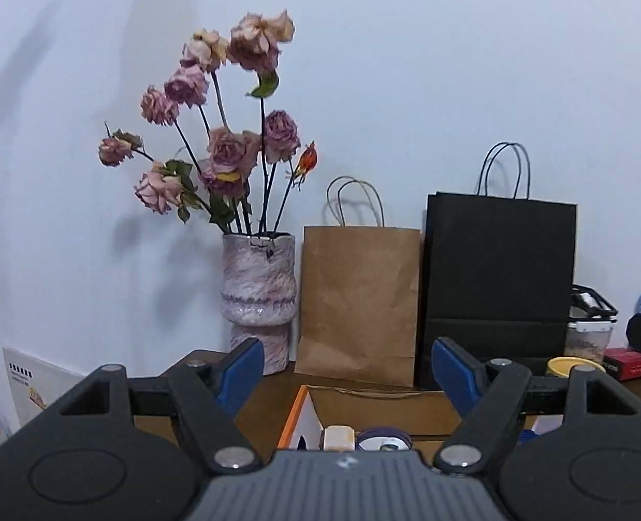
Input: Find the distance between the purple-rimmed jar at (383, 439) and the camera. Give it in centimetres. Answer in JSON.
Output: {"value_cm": 44.4}
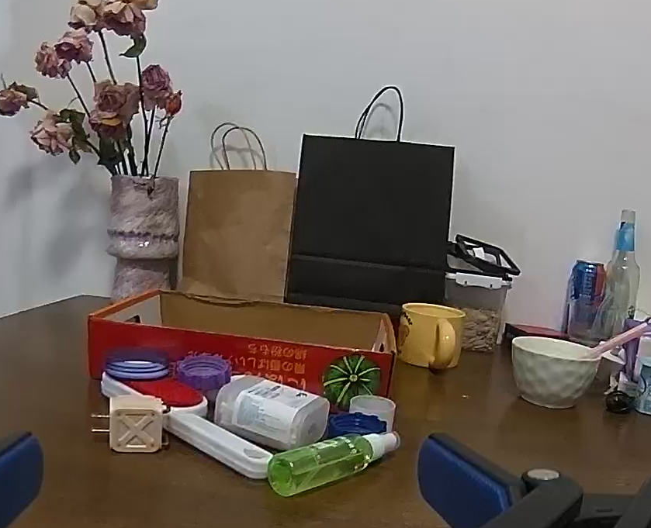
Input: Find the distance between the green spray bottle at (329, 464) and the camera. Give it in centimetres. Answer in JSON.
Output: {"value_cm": 41.7}
